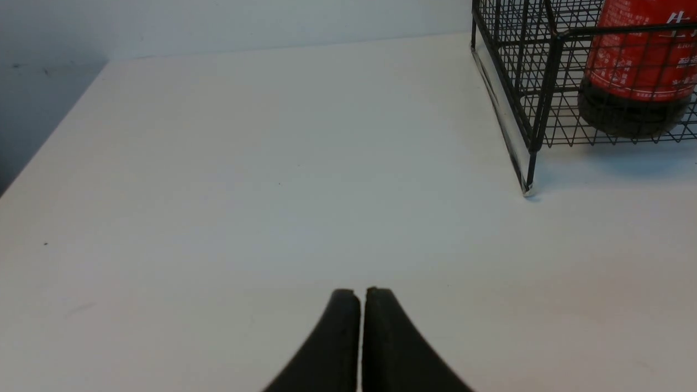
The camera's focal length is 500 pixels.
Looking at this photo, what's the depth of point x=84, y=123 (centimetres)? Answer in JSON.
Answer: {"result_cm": 52.3}
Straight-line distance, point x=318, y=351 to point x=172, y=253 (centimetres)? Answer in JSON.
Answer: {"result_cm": 30.4}
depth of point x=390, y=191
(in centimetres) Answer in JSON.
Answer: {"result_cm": 39.5}
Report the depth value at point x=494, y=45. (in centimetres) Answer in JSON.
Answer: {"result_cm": 46.7}
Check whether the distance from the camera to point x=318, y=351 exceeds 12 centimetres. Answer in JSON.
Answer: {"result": false}
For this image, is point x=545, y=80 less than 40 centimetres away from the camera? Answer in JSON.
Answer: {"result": true}
